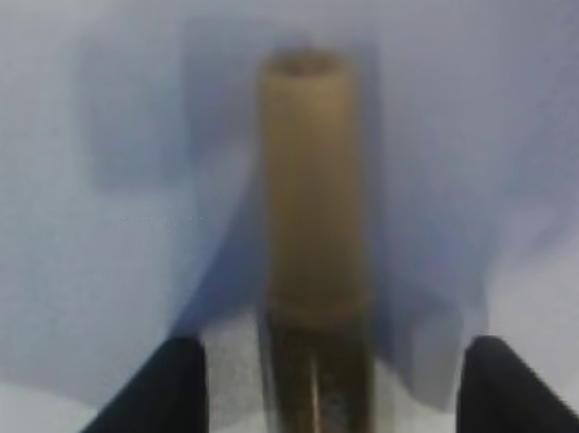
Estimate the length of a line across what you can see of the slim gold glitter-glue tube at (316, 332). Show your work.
True size ~ 1.4 cm
Edges: (267, 334), (371, 331)
Size in pixels = sqrt((371 - 267)**2 + (334 - 331)**2) = 104 px
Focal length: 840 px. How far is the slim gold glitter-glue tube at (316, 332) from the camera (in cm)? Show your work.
Distance = focal length * true size / size in pixels = 840 * 1.4 / 104 = 11.3 cm
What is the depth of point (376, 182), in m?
0.108
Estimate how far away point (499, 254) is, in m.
0.115
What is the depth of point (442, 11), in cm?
10.0
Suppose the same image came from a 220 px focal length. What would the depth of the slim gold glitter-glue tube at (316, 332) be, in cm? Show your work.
Distance = focal length * true size / size in pixels = 220 * 1.4 / 104 = 3.0 cm
